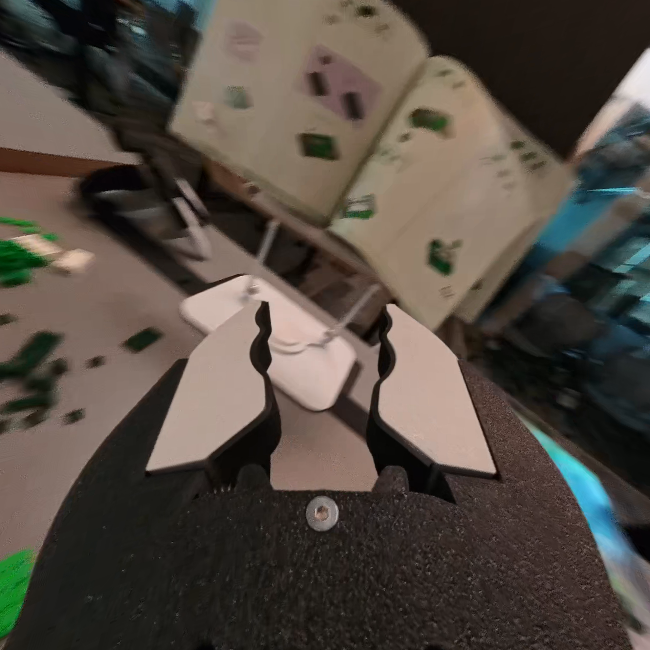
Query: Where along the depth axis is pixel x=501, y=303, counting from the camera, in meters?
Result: It's about 3.370 meters away.
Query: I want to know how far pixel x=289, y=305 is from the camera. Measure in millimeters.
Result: 453 millimeters.
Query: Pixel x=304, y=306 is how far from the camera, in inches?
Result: I'd estimate 19.1 inches.
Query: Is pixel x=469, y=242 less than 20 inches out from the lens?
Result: Yep
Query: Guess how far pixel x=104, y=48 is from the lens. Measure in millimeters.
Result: 2415 millimeters, roughly.
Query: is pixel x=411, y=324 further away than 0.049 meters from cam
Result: Yep
